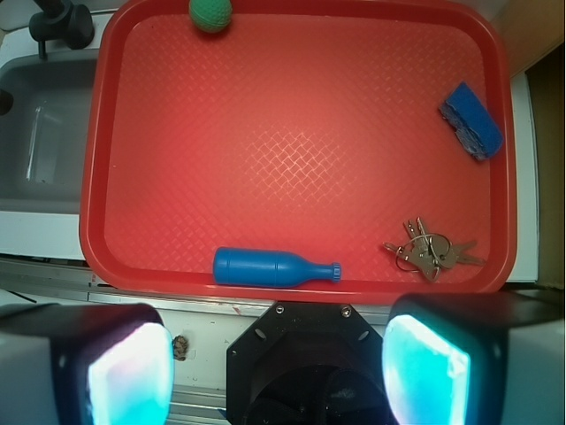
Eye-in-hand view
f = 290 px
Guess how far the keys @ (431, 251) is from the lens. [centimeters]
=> 26.2
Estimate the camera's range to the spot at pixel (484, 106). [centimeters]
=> 25.5
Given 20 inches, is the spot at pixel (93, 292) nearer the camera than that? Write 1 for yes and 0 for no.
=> 1
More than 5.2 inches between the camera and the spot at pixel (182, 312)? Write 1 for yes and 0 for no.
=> 1
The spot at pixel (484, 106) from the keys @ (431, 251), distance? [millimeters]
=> 143
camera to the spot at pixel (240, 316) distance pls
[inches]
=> 10.5
